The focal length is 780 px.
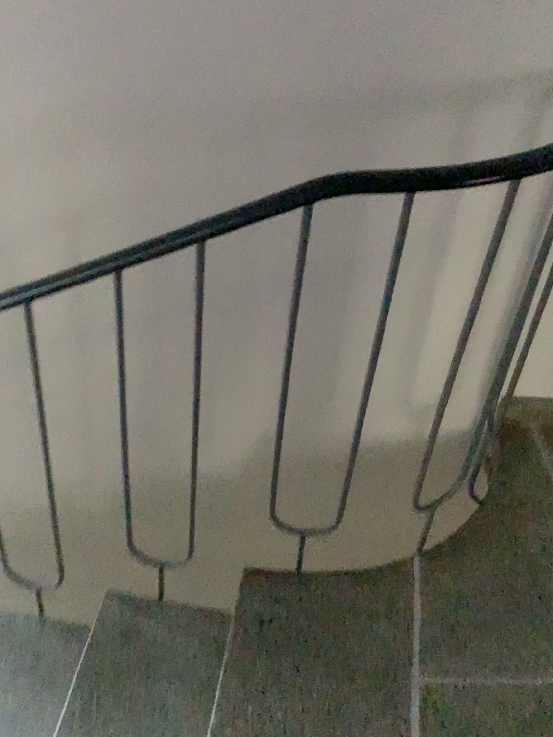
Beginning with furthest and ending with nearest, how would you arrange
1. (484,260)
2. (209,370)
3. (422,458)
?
(209,370), (422,458), (484,260)

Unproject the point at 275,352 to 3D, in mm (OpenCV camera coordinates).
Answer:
(-3, -39, 1892)

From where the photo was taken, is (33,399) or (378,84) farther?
(33,399)

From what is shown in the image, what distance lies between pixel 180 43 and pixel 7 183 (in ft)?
1.54

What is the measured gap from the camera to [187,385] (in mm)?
1957

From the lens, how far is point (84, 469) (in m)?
2.16

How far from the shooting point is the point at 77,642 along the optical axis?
1887 mm

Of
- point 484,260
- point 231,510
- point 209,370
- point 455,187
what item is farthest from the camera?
point 231,510

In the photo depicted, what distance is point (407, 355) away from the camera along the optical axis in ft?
6.27

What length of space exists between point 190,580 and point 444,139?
158cm

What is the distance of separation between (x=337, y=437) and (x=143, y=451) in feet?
1.71

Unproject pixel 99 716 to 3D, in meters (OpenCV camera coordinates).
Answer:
(-0.36, 0.70, 1.61)

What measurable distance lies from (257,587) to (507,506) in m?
0.63

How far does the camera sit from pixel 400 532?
2329 millimetres

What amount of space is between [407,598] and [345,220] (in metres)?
0.80

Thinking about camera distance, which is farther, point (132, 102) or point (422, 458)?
point (422, 458)

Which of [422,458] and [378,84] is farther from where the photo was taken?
[422,458]

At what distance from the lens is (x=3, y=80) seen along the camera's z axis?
4.70 ft

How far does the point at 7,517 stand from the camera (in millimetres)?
2285

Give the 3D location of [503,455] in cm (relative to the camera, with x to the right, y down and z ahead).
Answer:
(58, 22, 205)

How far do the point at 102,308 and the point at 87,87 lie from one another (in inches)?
20.8

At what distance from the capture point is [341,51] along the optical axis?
142 centimetres

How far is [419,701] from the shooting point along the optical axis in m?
1.49
